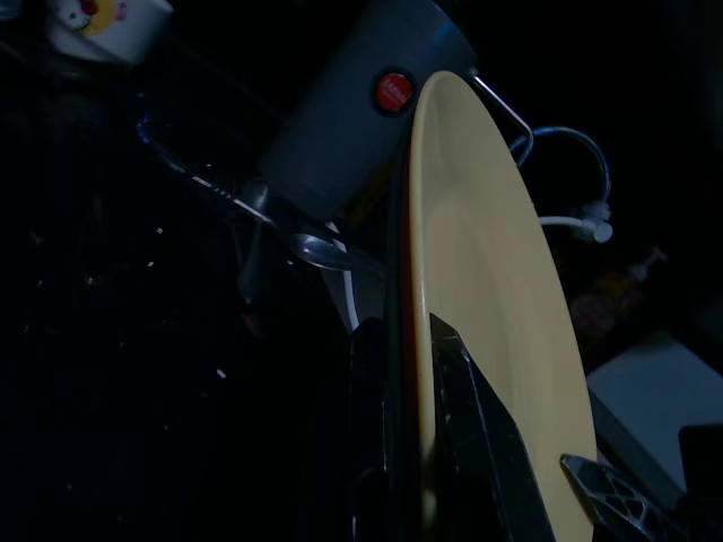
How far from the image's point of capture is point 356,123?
0.483m

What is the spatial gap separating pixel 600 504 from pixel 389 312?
0.658 feet

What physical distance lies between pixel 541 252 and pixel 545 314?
34mm

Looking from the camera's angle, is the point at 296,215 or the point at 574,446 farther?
the point at 296,215

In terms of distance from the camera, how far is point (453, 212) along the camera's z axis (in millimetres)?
200

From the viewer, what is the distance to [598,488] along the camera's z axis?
220 mm

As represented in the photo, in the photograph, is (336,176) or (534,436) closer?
(534,436)

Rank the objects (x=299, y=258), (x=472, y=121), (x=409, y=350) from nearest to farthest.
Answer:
(x=409, y=350) < (x=472, y=121) < (x=299, y=258)

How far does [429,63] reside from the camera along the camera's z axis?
1.520 feet

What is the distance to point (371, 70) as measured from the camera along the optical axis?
464 millimetres

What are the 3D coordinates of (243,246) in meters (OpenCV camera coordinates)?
(-0.094, -0.015, 0.348)

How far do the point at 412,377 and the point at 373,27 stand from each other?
1.522 ft

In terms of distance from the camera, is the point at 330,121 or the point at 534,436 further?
the point at 330,121

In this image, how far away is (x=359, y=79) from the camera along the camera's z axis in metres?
0.468

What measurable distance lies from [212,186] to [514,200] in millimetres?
262

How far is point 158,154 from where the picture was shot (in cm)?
36.9

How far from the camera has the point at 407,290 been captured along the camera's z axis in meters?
0.082

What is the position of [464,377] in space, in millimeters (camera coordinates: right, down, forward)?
(16, 19, 77)

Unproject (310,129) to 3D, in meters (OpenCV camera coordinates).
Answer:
(-0.062, -0.147, 0.493)

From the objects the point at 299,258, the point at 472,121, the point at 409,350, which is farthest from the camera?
the point at 299,258

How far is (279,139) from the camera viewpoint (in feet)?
1.686

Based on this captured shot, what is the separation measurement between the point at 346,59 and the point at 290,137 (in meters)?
0.100

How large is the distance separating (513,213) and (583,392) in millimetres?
100
